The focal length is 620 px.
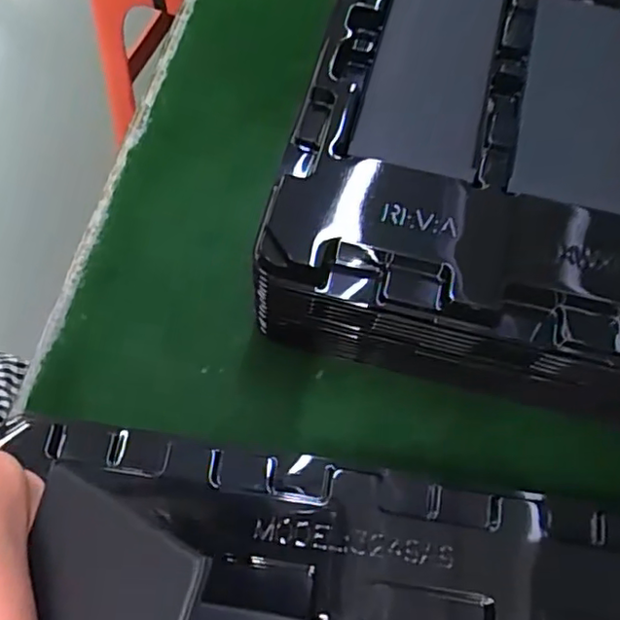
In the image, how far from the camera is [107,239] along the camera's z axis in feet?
0.970

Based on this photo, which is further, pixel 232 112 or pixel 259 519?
pixel 232 112

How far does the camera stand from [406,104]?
0.850 ft

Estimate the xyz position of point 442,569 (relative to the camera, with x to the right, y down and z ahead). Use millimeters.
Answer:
(47, 93, 219)

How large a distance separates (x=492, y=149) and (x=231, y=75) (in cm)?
15.3

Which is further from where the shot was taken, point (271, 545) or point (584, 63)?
point (584, 63)

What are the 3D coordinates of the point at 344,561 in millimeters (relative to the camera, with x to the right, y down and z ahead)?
(12, 90, 219)

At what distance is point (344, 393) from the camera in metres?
0.269

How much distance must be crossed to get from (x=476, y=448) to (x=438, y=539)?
0.052 m

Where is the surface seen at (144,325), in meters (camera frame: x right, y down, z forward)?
(-0.074, 0.007, 0.279)

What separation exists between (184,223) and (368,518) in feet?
0.527

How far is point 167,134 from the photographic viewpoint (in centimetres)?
31.9

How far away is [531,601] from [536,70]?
0.208m

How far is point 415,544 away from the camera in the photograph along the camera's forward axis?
0.222 metres

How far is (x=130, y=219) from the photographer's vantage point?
0.983 feet

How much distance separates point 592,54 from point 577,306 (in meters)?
0.122

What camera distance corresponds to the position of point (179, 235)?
11.65 inches

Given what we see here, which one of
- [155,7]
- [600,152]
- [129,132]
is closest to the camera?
[600,152]

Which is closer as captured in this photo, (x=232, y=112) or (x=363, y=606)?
(x=363, y=606)

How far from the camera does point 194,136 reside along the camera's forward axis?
0.319 m

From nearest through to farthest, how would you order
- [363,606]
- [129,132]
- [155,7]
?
[363,606], [129,132], [155,7]

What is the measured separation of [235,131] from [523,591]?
0.242 m

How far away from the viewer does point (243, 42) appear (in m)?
0.349
